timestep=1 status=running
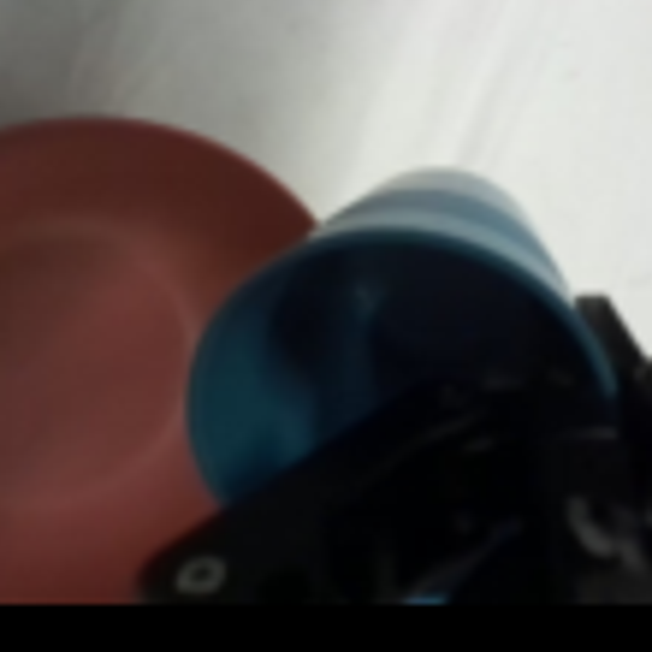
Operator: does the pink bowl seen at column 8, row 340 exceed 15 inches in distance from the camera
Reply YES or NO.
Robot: NO.
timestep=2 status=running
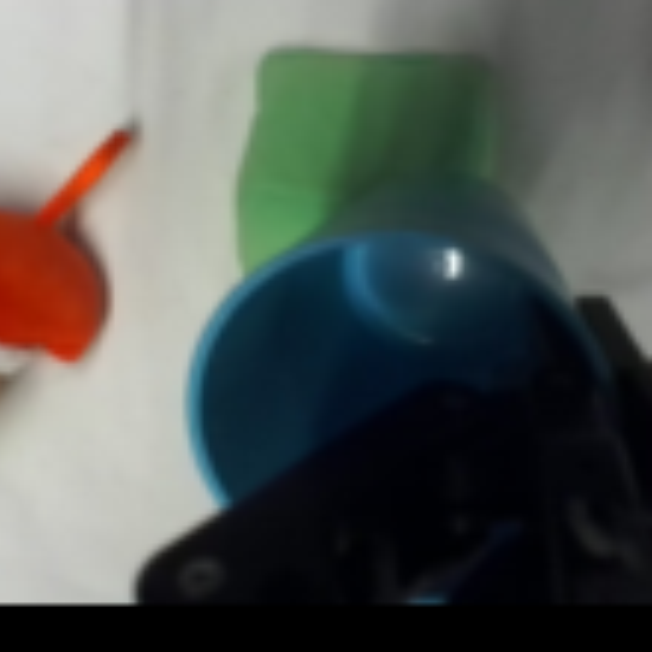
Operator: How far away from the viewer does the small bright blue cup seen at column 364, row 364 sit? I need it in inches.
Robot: About 7.5 inches.
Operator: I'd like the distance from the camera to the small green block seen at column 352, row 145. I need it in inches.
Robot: About 8.9 inches.
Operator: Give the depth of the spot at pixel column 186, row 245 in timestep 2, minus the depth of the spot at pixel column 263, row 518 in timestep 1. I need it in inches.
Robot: 7.5 inches.
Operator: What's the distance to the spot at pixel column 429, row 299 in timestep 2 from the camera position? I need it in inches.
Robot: About 7.9 inches.
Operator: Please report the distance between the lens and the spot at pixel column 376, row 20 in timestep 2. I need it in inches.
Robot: About 9.5 inches.
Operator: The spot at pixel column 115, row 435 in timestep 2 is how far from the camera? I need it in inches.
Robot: About 12.7 inches.
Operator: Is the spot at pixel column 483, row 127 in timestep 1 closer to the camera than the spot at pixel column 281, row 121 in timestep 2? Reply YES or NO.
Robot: NO.
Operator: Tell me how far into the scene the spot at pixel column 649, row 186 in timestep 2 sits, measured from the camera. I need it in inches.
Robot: About 9.5 inches.
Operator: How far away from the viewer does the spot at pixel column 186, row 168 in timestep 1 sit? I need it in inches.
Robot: About 9.2 inches.
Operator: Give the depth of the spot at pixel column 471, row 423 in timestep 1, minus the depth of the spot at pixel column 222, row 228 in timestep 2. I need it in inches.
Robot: -6.7 inches.
